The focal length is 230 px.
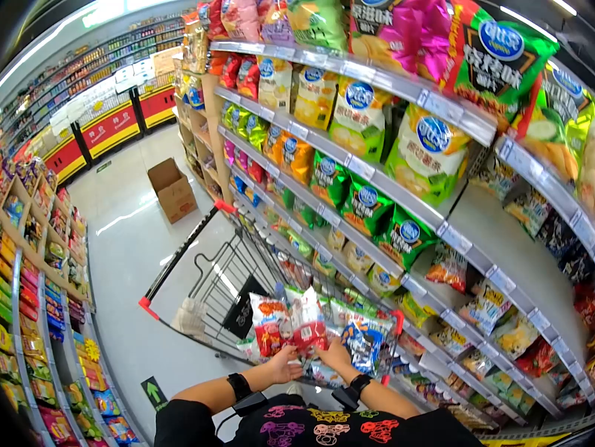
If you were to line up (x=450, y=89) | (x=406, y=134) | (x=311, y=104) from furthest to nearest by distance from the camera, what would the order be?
(x=311, y=104) → (x=406, y=134) → (x=450, y=89)

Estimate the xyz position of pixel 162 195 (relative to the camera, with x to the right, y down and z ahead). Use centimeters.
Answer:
(-111.5, -22.9, 165.0)

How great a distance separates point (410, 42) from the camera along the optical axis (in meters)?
0.315

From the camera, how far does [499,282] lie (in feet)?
1.210

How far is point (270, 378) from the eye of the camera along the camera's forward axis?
0.414m

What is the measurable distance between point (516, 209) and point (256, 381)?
2.876 feet

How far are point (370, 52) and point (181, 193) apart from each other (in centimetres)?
185.5

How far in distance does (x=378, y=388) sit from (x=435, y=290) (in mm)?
355

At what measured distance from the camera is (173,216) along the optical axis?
1.836m

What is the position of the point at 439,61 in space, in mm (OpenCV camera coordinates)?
(325, -380, 356)

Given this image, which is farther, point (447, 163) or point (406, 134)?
point (406, 134)

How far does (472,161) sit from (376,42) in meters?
0.559

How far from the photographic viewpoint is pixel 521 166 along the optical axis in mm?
246

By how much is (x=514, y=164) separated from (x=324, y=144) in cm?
50.6

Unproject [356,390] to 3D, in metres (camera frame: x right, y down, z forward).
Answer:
(0.127, 0.379, 0.408)

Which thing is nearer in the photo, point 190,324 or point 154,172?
point 190,324

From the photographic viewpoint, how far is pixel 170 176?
6.431 ft

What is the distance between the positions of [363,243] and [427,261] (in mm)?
231

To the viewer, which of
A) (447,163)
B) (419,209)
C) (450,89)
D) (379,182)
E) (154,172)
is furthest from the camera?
(154,172)

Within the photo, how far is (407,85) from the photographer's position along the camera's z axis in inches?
14.31

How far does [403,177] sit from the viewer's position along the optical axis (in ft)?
1.651

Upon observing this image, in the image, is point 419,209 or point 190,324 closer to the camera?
point 419,209

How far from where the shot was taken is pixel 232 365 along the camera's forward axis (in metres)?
1.214
